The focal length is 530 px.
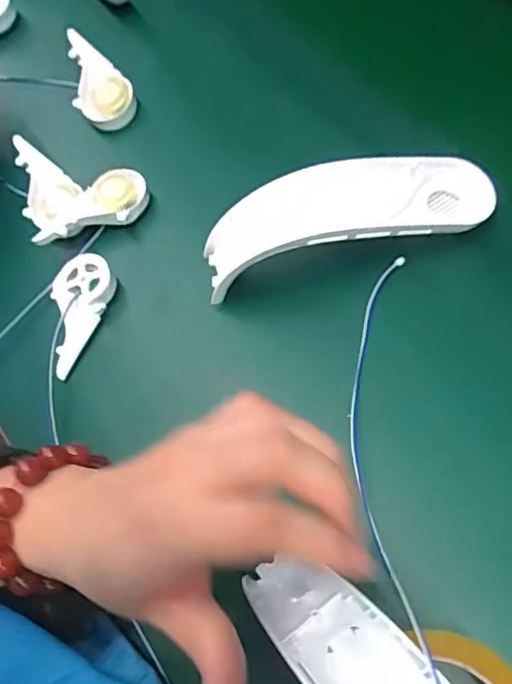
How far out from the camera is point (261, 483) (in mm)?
185

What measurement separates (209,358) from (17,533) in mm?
218

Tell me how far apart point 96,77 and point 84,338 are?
0.752 feet

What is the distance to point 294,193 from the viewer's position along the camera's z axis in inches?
15.24

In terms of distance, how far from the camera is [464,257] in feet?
1.28

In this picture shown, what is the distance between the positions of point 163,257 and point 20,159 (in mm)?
142

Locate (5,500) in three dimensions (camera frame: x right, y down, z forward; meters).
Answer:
(-0.113, 0.076, 0.239)

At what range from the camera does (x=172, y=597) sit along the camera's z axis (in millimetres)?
195

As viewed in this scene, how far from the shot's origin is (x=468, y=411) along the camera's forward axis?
0.38 metres

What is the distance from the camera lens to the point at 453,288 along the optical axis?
38.9cm

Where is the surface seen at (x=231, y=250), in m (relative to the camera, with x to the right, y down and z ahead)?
(-0.015, -0.051, 0.411)

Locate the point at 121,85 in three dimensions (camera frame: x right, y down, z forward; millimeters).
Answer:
(-105, -188, 524)

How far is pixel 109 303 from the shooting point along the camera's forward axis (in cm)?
43.5

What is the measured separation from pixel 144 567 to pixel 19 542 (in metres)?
0.08

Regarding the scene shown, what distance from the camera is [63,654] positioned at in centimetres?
23.1

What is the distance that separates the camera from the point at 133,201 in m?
0.47
